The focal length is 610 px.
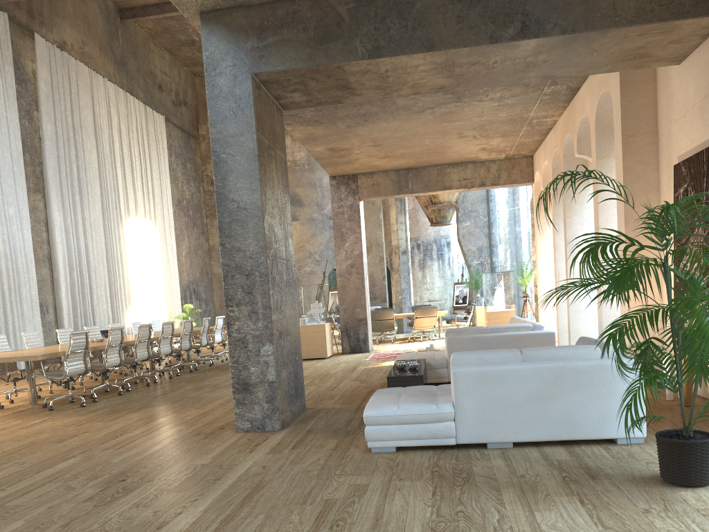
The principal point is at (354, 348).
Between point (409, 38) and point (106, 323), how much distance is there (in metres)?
15.5

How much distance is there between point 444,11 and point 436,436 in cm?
360

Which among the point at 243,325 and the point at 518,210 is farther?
the point at 518,210

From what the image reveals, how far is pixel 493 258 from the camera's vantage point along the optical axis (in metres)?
24.4

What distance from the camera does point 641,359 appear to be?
341 cm

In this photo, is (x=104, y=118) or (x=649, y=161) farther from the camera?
(x=104, y=118)

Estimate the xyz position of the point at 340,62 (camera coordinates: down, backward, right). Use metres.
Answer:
(-2.52, -5.37, -0.12)

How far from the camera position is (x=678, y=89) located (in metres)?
6.06

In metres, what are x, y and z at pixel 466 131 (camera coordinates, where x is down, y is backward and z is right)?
(-3.63, -10.19, 1.87)

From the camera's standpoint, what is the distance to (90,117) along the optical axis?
59.8 ft

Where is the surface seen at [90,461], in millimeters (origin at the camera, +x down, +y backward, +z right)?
(937, -5029, -2183)

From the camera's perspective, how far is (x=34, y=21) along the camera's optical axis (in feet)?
52.9

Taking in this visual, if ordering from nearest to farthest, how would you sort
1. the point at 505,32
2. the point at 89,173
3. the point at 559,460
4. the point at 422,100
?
the point at 559,460 < the point at 505,32 < the point at 422,100 < the point at 89,173

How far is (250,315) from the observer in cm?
568

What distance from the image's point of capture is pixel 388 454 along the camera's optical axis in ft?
15.0

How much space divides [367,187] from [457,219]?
7.18m

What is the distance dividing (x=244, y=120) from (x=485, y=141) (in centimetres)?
664

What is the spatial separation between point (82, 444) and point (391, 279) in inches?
862

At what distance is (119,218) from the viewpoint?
767 inches

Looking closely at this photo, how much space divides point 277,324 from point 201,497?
2.29m

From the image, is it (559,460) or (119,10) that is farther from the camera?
(119,10)

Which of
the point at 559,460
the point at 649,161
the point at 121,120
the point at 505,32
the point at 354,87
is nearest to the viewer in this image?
the point at 559,460

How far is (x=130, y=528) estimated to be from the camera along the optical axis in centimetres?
338
